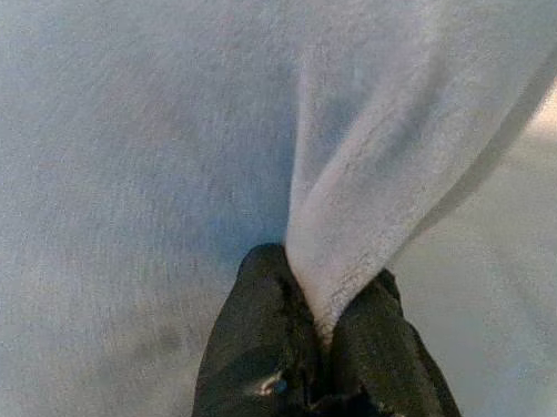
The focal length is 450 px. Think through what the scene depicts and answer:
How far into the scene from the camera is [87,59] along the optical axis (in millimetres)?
100

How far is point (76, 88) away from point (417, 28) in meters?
0.073

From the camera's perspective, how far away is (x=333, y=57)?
7.9 centimetres

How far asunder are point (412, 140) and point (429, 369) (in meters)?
0.035

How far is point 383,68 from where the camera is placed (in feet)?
0.242

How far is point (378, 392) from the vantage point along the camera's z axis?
0.060 metres

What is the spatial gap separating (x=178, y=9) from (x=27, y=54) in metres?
0.040

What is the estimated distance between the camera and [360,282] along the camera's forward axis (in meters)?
0.072

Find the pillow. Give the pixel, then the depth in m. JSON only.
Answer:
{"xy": [358, 215], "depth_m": 0.073}

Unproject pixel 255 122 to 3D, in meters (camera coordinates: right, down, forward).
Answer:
(-0.005, -0.017, 0.091)

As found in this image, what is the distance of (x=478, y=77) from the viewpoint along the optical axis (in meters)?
0.073

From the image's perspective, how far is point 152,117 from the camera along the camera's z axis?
96 mm

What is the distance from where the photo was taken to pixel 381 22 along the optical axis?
0.075m

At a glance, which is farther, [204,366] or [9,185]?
[9,185]

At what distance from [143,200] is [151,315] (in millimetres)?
25

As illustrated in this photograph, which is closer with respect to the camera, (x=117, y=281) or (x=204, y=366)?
(x=204, y=366)

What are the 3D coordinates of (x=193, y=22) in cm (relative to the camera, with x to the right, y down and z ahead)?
(-1.8, -3.8, 9.3)
